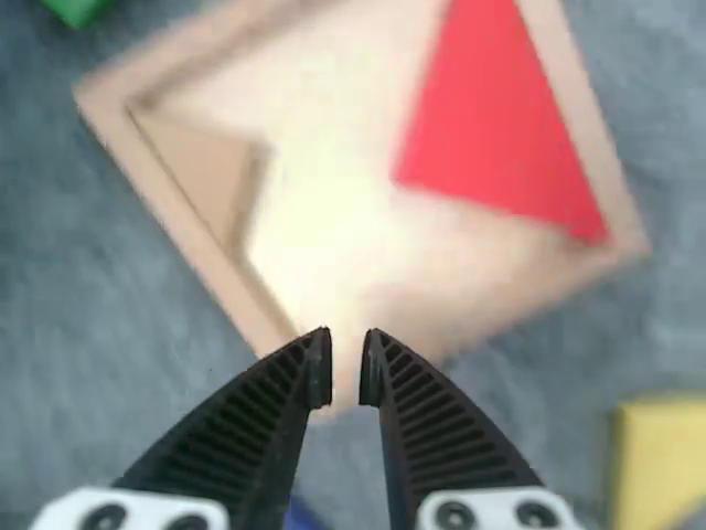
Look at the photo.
Q1. What's the camera depth reading for the spot at pixel (50, 78)? Roughly is fine. Say it as you would aloud.
A1. fourteen centimetres

Q2. From where the camera stands, is the spot at pixel (117, 115) or the spot at pixel (631, 512) closer?
A2. the spot at pixel (117, 115)

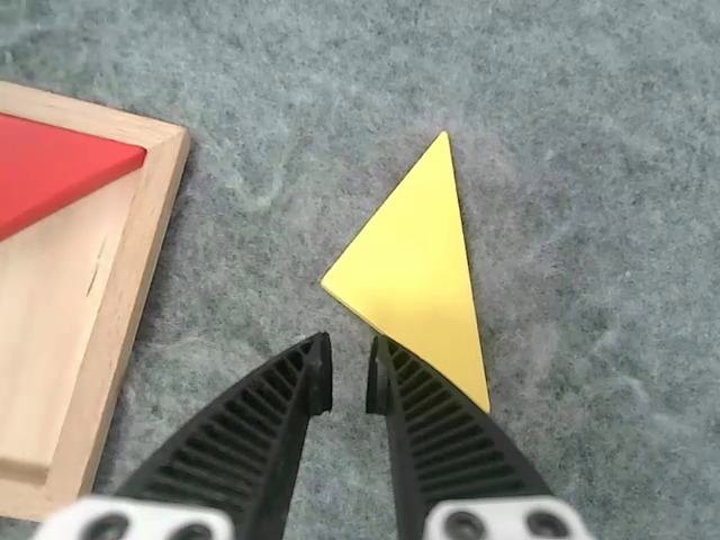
Q3. What's the camera depth reading for the spot at pixel (414, 281)? Roughly is fine. Say it as you would aloud.
A3. seventeen centimetres

Q4. From where the camera stands, is the spot at pixel (597, 315) or the spot at pixel (54, 164) closer?
A4. the spot at pixel (54, 164)

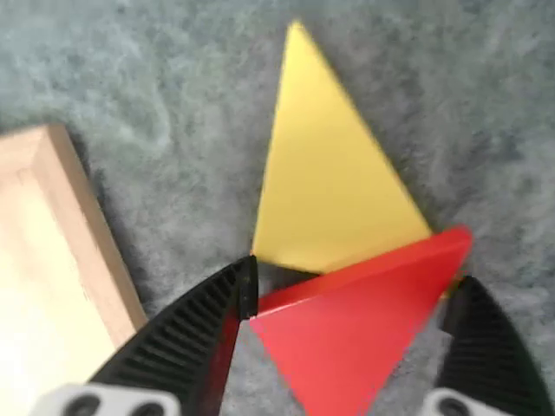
Q5. What's the camera depth reading for the spot at pixel (538, 44)? Roughly is fine. Say it as you would aloud.
A5. eleven centimetres

Q6. From where the camera stands, is the spot at pixel (480, 101) or the spot at pixel (35, 389) closer?
A6. the spot at pixel (480, 101)

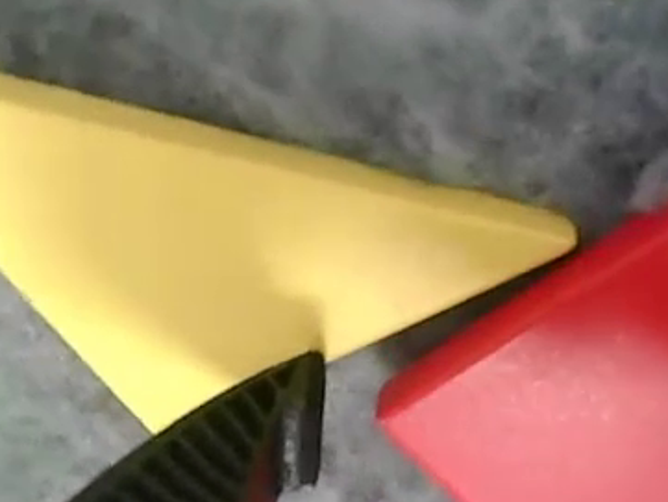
Q7. What's the camera depth reading for the spot at pixel (522, 8)? Roughly is fine. Say it as you would aloud.
A7. eleven centimetres

Q8. From where the camera stands, is the spot at pixel (409, 150) or the spot at pixel (49, 371) closer?
A8. the spot at pixel (409, 150)

